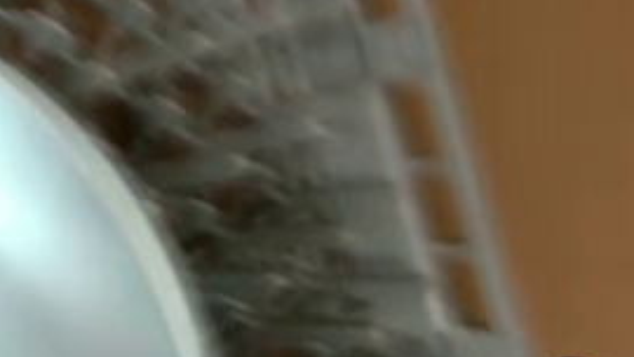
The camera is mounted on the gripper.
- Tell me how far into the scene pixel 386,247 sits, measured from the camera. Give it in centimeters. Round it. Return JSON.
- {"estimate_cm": 47}
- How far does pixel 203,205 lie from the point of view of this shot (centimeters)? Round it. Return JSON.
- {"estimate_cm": 40}
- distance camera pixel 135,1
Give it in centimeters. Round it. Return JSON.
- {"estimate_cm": 37}
